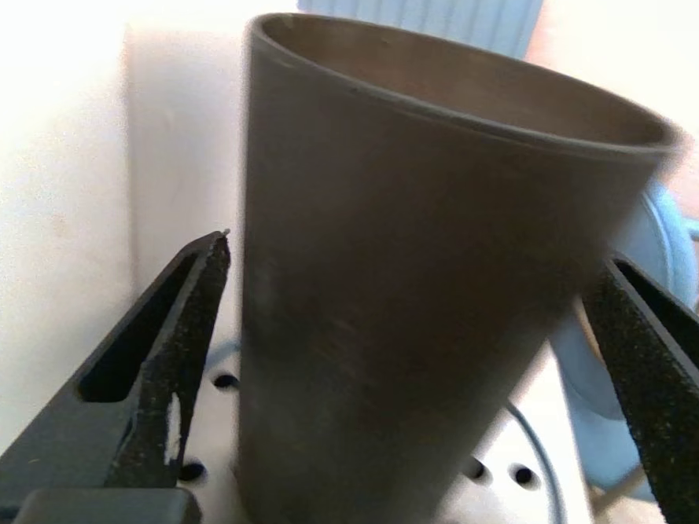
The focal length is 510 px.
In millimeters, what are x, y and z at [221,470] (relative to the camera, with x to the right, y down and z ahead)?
(-40, 65, 159)

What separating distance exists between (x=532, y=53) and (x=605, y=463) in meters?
0.783

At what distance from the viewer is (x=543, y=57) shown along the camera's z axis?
1.042 metres

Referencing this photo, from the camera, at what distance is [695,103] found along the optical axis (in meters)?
1.048

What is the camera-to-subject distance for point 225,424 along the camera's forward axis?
174mm

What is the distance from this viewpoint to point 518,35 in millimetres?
1031

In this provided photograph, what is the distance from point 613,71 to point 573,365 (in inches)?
25.10

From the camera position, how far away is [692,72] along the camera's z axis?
1021 millimetres

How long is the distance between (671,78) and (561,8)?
27.3 cm

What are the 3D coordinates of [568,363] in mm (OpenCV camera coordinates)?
(339, 157, 783)

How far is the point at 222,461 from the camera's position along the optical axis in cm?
16.2

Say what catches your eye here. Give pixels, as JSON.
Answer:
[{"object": "cup", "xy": [419, 294]}]

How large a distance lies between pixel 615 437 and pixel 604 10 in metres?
0.796

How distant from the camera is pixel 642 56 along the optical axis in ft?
3.339

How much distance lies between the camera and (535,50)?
1038 mm
